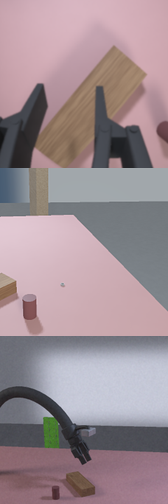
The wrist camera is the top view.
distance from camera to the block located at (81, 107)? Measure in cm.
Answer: Roughly 20.1 centimetres.
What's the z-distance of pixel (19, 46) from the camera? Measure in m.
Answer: Roughly 0.232 metres.
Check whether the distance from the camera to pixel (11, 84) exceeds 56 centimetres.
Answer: No.
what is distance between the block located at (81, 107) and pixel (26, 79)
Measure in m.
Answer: Roughly 0.097 metres.
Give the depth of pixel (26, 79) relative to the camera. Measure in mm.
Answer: Roughly 234 millimetres.
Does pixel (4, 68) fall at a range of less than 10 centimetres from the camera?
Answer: No.
